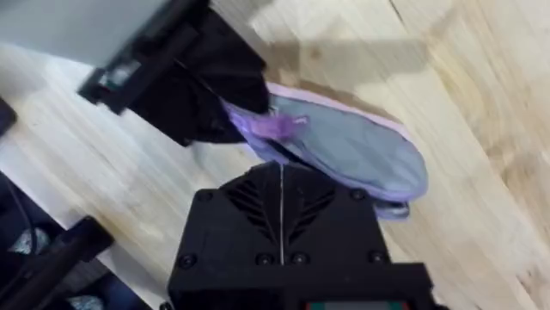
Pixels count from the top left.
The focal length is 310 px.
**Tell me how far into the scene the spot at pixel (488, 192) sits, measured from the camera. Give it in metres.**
Relative to the camera, the spot at pixel (488, 192) sits at a depth of 0.355 metres.

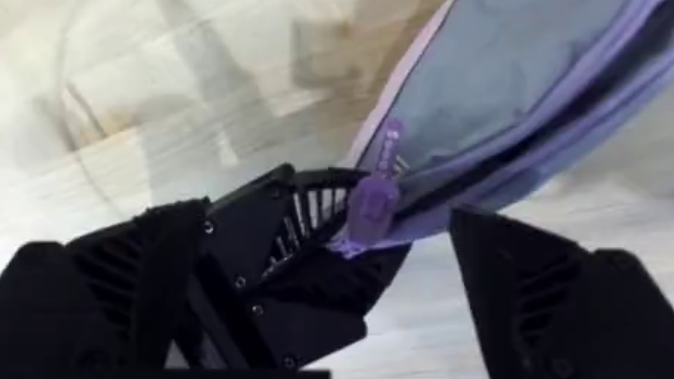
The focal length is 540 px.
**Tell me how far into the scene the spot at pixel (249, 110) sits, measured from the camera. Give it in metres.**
Relative to the camera, the spot at pixel (249, 110) sits at a depth of 0.338 metres.

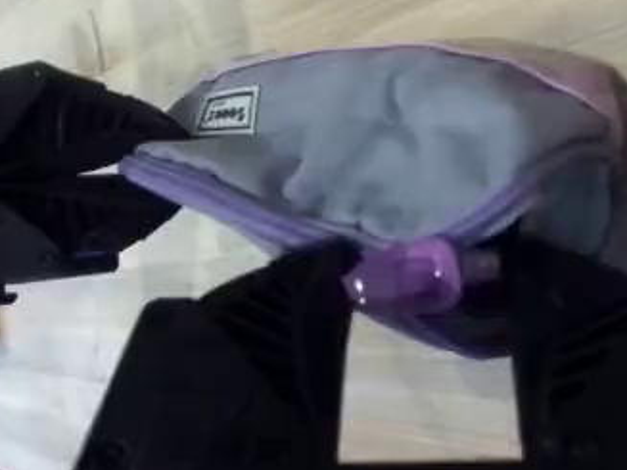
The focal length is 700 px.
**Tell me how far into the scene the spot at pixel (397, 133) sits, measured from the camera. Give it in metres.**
Relative to the camera, the spot at pixel (397, 133) sits at a depth of 0.226 metres.

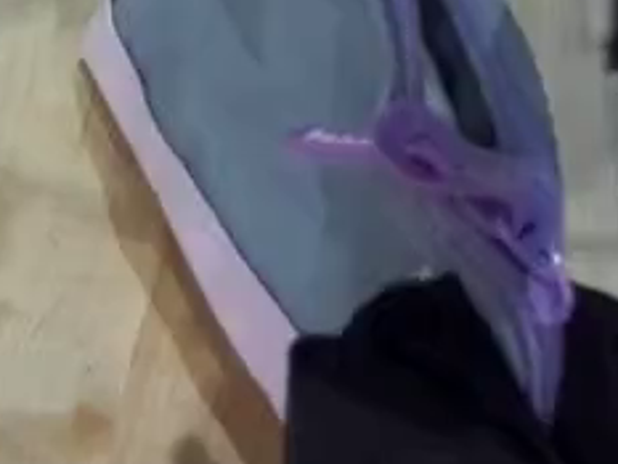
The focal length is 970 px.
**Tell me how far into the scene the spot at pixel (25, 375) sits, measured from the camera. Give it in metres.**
Relative to the camera, the spot at pixel (25, 375) sits at a depth of 0.243 metres.

